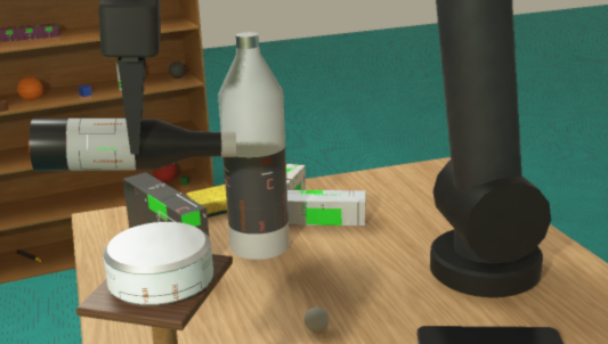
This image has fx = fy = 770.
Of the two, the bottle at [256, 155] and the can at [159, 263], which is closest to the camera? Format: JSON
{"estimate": "can"}
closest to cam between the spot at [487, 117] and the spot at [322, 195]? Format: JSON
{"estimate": "spot at [487, 117]"}
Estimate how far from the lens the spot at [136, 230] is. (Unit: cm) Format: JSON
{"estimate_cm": 62.0}
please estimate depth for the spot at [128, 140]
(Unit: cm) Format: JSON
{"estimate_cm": 85.4}
